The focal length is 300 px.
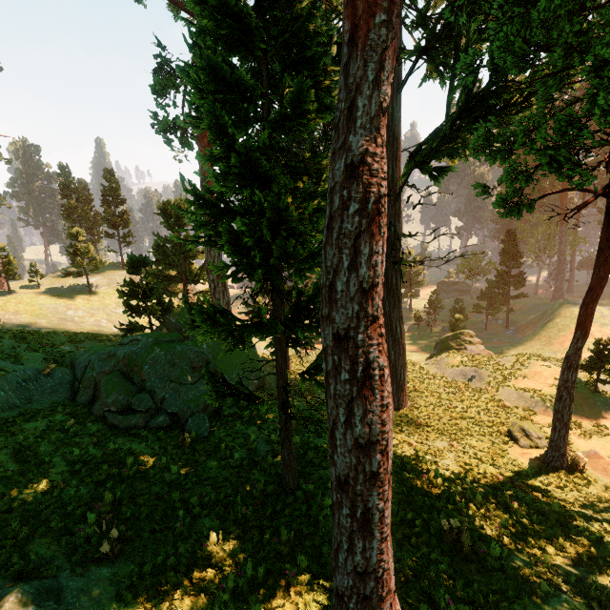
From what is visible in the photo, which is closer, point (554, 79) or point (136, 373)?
point (554, 79)

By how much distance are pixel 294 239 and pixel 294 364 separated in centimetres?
3066

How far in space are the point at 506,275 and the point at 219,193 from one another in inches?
2184

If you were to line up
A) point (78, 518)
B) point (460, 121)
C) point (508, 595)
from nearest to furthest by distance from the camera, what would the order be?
point (508, 595) → point (78, 518) → point (460, 121)

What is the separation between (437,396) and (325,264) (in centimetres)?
2255

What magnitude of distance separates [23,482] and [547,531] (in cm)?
1530

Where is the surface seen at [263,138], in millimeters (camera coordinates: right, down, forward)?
(-787, -3157, 5789)

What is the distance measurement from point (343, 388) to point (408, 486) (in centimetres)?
812

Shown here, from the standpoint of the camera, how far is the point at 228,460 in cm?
1091

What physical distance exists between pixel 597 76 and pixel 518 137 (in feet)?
6.95

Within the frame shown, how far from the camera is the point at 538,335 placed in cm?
4081

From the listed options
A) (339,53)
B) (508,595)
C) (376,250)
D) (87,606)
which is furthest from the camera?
(339,53)

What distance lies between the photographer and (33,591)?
18.1ft

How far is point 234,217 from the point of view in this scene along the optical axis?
7082 mm

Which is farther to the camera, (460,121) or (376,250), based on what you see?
(460,121)

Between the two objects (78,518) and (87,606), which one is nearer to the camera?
(87,606)

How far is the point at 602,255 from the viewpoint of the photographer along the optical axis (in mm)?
10945

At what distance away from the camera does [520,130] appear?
9.88 metres

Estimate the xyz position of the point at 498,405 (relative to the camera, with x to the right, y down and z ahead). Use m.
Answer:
(12.56, 6.51, 19.75)

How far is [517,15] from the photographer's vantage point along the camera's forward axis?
954 cm

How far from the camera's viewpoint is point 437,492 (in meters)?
9.95

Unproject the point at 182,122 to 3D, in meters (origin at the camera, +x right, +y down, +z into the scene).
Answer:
(-2.80, -4.17, 6.97)

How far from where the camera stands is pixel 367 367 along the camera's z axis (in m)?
4.02
